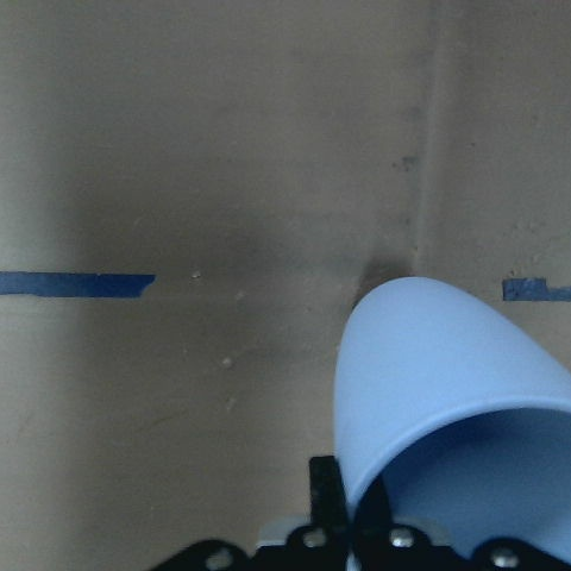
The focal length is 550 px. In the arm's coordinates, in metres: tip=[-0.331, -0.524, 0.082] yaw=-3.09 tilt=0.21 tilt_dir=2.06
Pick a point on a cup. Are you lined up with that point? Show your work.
Cup: pixel (487, 443)
Going straight down, the gripper lands at: (317, 362)
Offset right in the image ~ 0.055 m
Offset up in the image ~ -0.009 m
Image right, in the arm's axes = (cos(yaw), sin(yaw)) = (cos(-3.09), sin(-3.09)) = (-0.999, -0.052)
Image up, in the arm's axes = (-sin(yaw), cos(yaw)) = (0.052, -0.999)
Move = offset right * image right + offset up * image up = 0.055 * (-0.999, -0.052) + (-0.009) * (0.052, -0.999) = (-0.055, 0.006) m
New position = tip + move = (-0.331, -0.524) + (-0.055, 0.006) = (-0.386, -0.518) m
Length of the move = sqrt((-0.055)**2 + 0.006**2) = 0.055 m
Lined up (within 0.02 m)? 0.055 >= 0.02, so no
